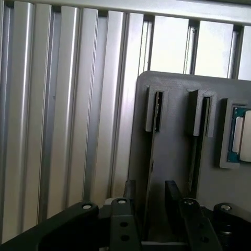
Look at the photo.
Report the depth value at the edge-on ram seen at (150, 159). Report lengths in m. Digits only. 0.167
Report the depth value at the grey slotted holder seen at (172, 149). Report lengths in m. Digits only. 0.176
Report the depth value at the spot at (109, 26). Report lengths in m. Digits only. 0.180
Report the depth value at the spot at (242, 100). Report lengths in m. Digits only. 0.161
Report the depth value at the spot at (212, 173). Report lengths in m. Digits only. 0.176
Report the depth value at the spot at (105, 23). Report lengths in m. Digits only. 0.183
